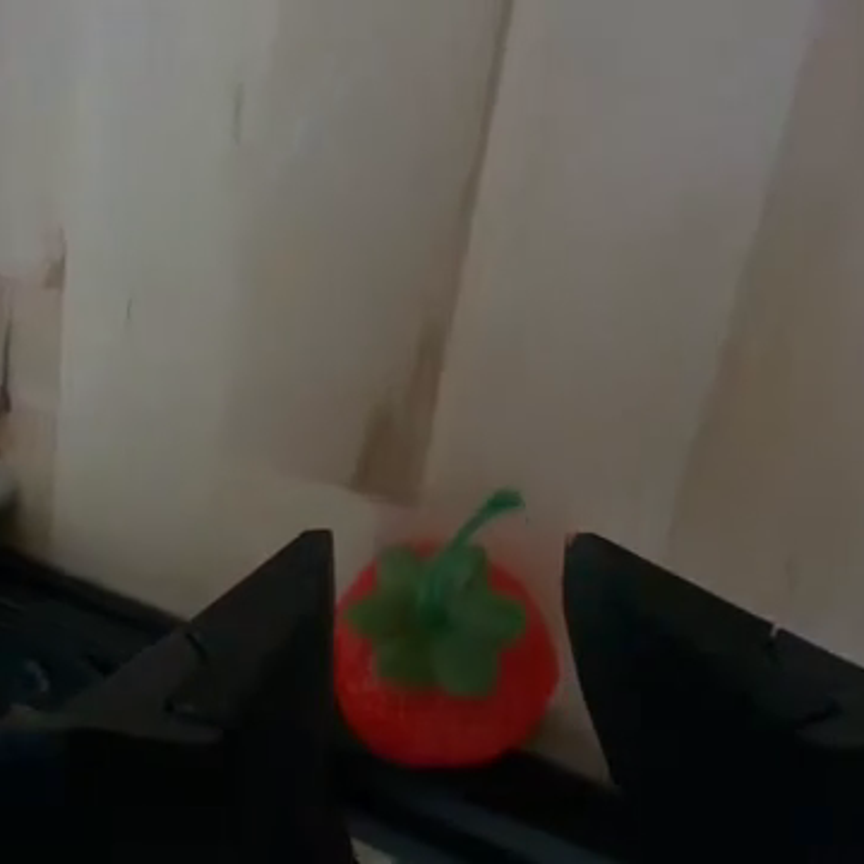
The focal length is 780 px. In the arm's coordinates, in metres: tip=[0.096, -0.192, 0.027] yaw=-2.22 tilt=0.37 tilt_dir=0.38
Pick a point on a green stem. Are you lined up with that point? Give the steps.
Green stem: pixel (442, 658)
Spot straight below the gripper: (494, 512)
Error right in the image ≈ -0.006 m
Error up in the image ≈ -0.022 m
Image right, in the arm's axes = (cos(yaw), sin(yaw)) = (cos(-2.22), sin(-2.22)) = (-0.605, -0.797)
Image up, in the arm's axes = (-sin(yaw), cos(yaw)) = (0.797, -0.605)
Move = error right · image right + error up · image up = -0.006 · (-0.605, -0.797) + (-0.022) · (0.797, -0.605) = (-0.014, 0.018) m
Target = tip + move = (0.096, -0.192) + (-0.014, 0.018) = (0.082, -0.174) m
Distance to move = √((-0.014)² + 0.018²) = 0.023 m
Lined up (within 0.02 m)? 0.023 ≥ 0.02, so no
